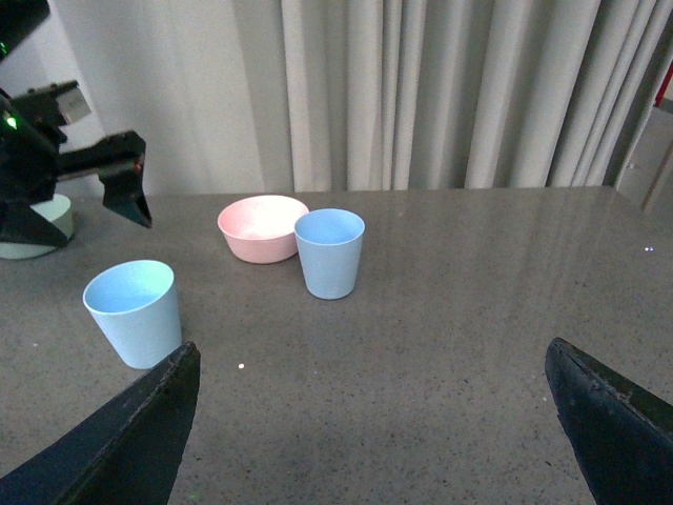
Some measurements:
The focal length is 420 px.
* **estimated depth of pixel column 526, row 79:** 64.0 centimetres
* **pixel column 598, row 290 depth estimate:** 49.2 centimetres
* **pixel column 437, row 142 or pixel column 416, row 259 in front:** pixel column 416, row 259
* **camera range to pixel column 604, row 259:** 54.7 centimetres
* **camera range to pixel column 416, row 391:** 37.2 centimetres
